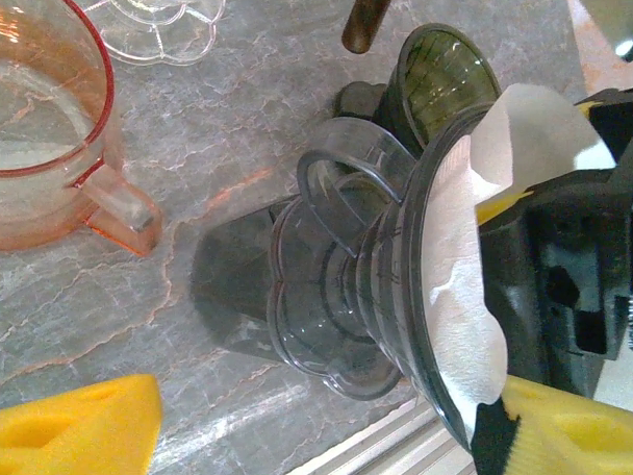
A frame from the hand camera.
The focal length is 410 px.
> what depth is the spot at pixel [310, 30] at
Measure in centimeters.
approximately 31.0 centimeters
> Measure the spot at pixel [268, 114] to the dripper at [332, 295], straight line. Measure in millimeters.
approximately 165 millimeters
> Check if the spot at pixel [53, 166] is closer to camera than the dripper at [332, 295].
yep
